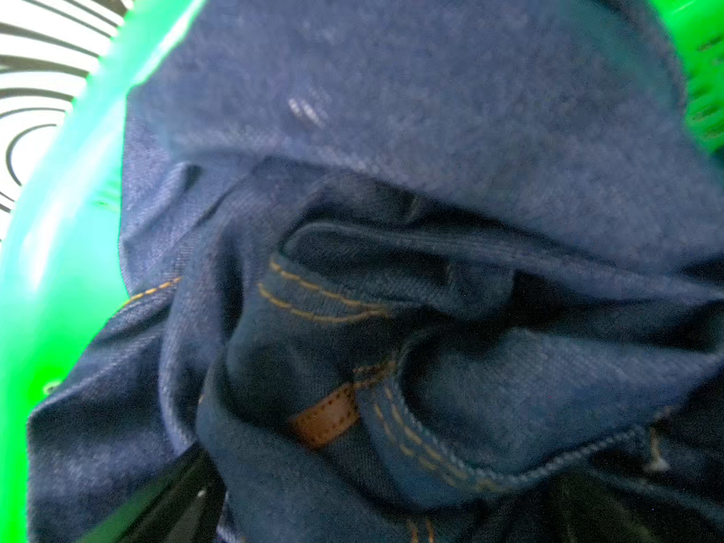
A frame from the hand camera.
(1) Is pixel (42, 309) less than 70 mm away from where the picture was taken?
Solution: no
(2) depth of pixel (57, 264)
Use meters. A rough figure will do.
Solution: Pixel (57, 264) sits about 0.12 m away.
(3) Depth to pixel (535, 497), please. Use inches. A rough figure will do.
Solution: Looks like 3 in.
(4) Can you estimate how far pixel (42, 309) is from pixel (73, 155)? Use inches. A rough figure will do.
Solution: It's about 2 in.
